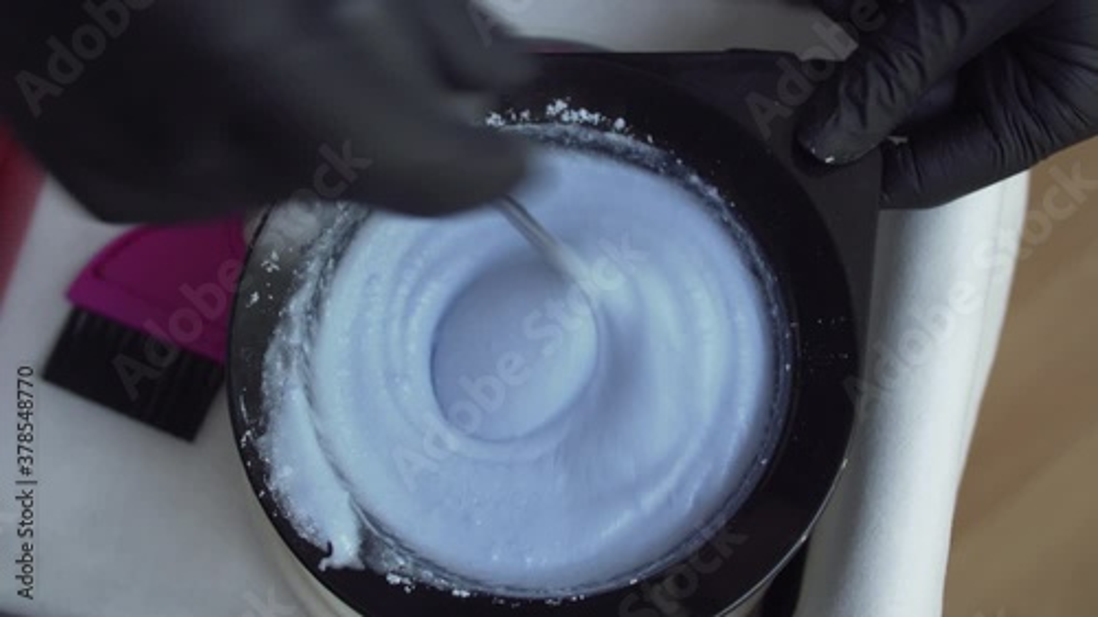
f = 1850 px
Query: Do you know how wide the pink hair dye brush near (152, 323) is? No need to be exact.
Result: 2 inches
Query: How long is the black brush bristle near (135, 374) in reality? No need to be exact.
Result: 2 inches
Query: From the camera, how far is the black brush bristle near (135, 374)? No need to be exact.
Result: 21 inches
